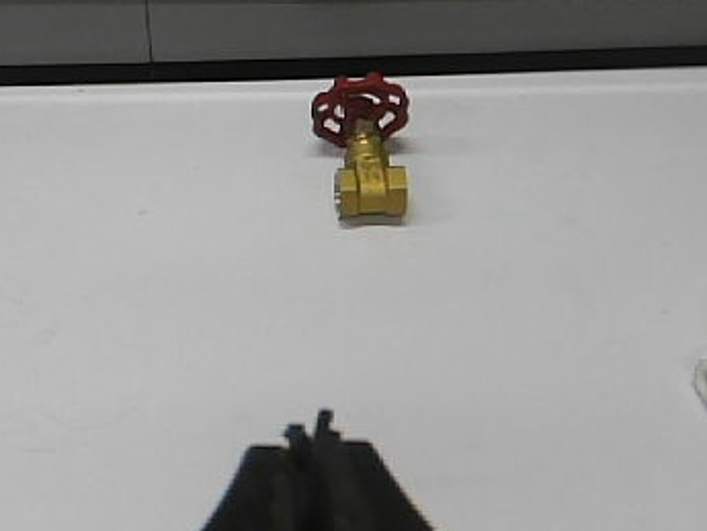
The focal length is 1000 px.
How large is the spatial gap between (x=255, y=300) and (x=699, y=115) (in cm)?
28.3

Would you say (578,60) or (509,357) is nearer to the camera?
(509,357)

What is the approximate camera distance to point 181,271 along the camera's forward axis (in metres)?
0.469

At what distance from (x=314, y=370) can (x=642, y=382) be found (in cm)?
13.8

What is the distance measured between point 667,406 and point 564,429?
4.5cm

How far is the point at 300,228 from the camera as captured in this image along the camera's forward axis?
495mm

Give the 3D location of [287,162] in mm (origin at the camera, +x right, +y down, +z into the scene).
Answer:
(-35, -54, 533)

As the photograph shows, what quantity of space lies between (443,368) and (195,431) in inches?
4.30

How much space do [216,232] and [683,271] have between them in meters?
0.223

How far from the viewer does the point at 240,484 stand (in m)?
0.113

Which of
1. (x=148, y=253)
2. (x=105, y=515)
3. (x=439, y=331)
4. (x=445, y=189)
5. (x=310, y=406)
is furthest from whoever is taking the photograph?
(x=445, y=189)

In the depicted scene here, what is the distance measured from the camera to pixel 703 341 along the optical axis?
0.450 meters

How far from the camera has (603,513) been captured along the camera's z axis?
38.3 centimetres

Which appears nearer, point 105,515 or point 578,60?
point 105,515

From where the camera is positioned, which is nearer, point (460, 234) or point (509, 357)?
point (509, 357)

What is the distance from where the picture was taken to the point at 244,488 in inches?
4.37

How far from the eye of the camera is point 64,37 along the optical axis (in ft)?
1.844

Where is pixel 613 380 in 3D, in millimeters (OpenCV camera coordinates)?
(110, 49, 431)

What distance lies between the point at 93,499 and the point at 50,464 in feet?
0.082

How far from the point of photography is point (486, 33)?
589mm

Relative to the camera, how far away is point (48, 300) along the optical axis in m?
0.451

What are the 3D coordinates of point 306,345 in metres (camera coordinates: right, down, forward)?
(-0.021, 0.035, 0.439)

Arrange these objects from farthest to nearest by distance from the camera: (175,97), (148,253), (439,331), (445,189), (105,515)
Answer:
1. (175,97)
2. (445,189)
3. (148,253)
4. (439,331)
5. (105,515)
